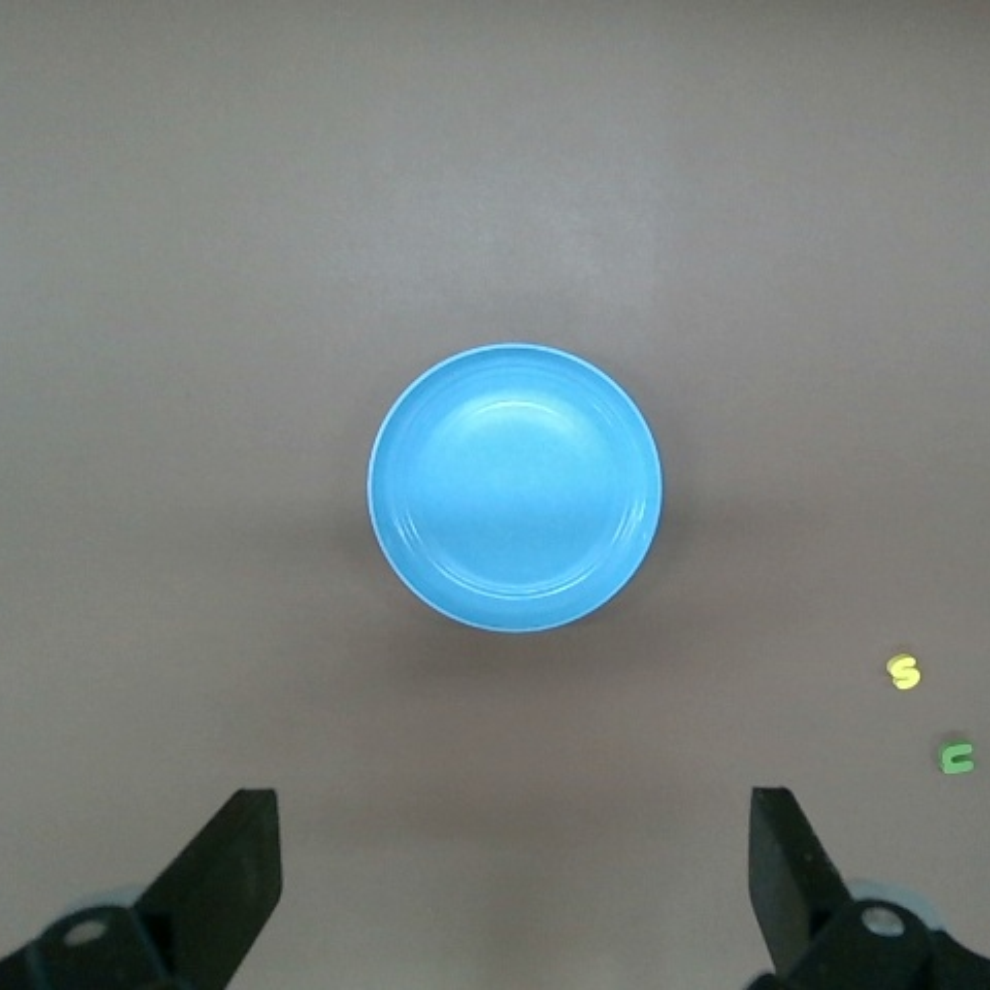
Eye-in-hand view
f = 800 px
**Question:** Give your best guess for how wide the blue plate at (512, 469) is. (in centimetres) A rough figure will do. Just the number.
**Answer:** 20

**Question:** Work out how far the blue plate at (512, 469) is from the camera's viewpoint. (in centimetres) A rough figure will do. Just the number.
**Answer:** 56

